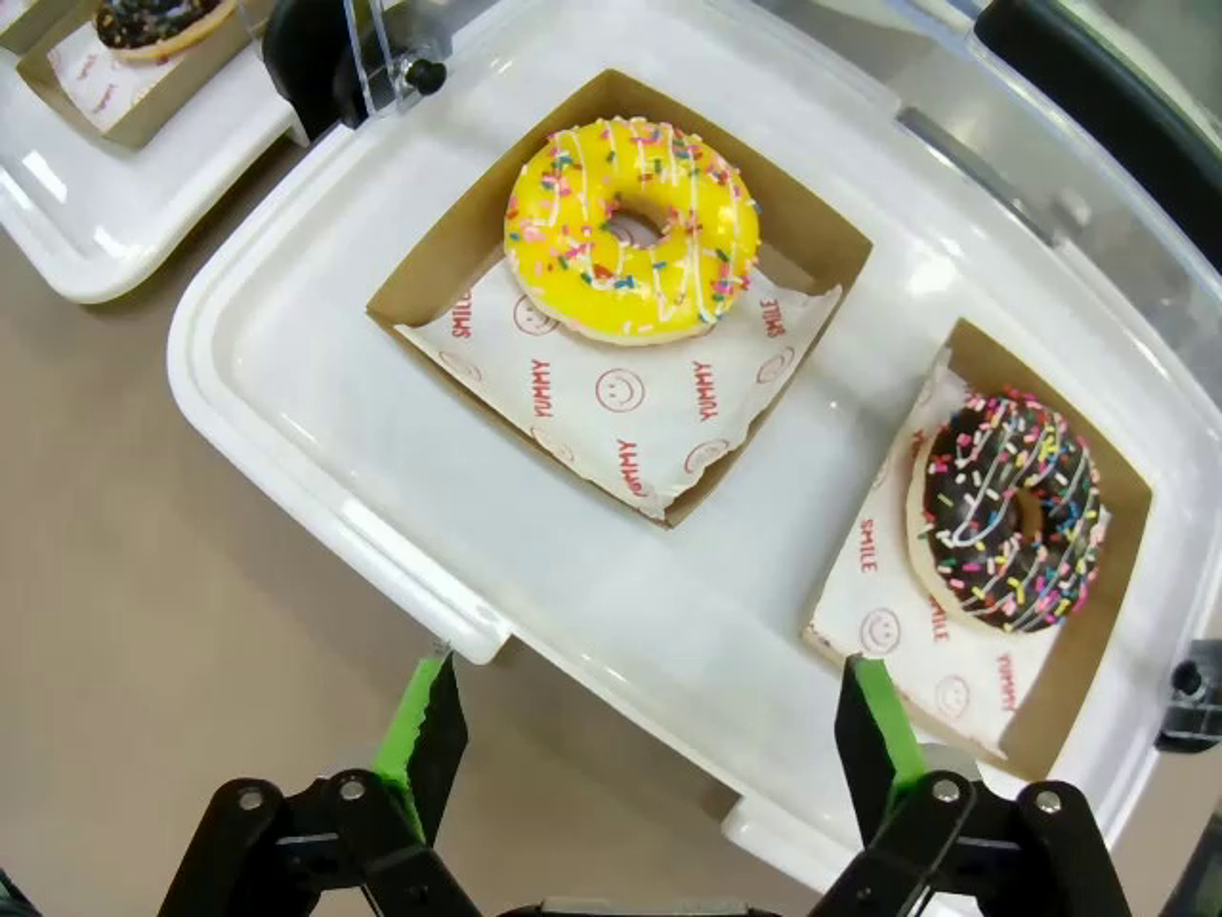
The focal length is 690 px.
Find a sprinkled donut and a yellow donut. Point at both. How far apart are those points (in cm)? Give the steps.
Sprinkled donut: at (1007, 516), depth: about 22.4 cm
Yellow donut: at (617, 291), depth: about 23.1 cm
Gap in the image plane: about 16.2 cm
Depth gap = 23.1 - 22.4 = 0.7 cm
Distance = sqrt(gap in the image plane^2 + depth gap^2) = sqrt(16.2^2 + 0.7^2) = 16.2 cm
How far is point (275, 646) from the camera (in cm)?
23.4
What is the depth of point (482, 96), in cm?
26.5
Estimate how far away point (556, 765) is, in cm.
23.8
